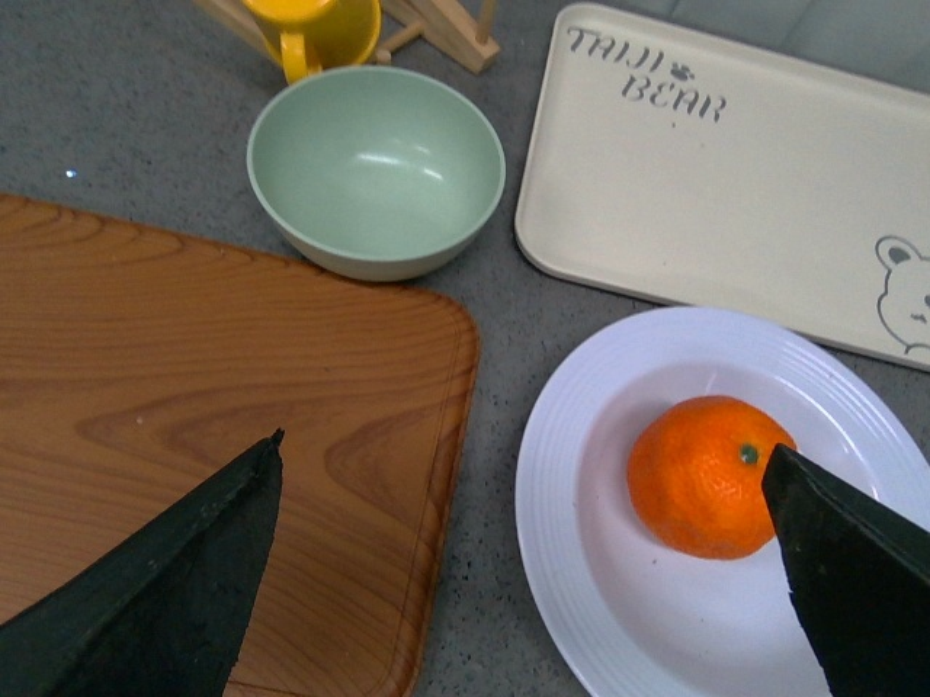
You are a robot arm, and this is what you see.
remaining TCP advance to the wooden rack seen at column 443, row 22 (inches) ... 16
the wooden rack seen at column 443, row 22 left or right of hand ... left
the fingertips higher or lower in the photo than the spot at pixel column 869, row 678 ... higher
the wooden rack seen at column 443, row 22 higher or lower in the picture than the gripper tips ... higher
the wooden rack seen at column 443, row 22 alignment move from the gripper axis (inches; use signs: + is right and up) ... (-1, 3)
